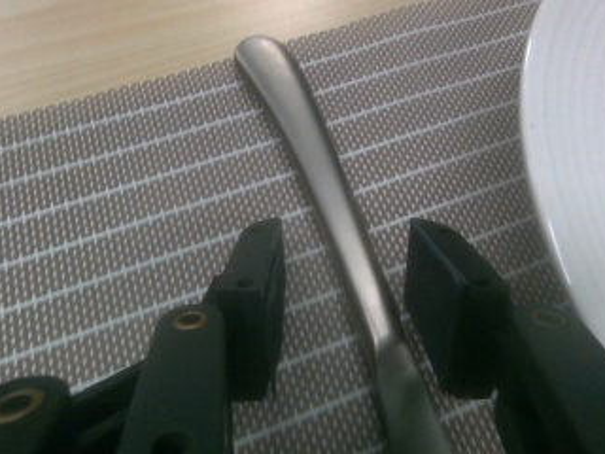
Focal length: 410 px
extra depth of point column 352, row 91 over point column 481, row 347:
6.2 cm
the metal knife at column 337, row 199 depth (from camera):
11.6 cm
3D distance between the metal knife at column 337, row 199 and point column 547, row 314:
6.1 cm
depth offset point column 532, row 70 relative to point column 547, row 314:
2.5 cm
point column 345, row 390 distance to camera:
10.1 cm
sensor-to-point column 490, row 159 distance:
12.6 cm
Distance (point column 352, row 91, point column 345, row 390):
9.1 cm
